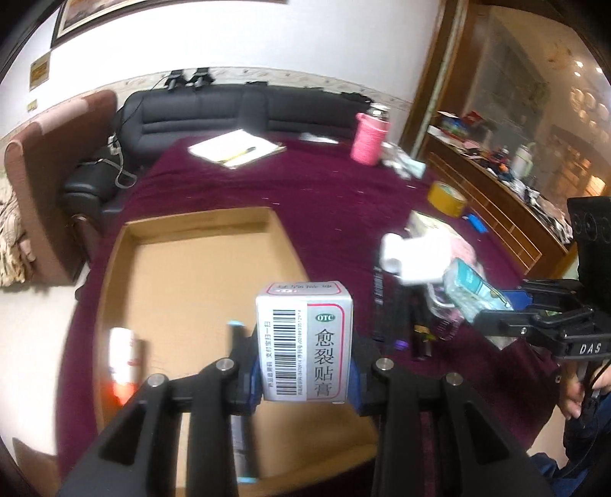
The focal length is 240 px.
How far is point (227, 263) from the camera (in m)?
0.275
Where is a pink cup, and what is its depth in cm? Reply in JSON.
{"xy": [368, 136], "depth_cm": 56.6}
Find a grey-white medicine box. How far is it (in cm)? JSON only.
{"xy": [303, 340], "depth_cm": 8.1}
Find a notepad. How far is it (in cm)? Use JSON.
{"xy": [237, 147], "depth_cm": 52.7}
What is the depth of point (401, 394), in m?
0.061
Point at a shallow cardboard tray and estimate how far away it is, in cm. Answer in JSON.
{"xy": [126, 244], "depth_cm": 23.1}
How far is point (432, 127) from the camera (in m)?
1.246
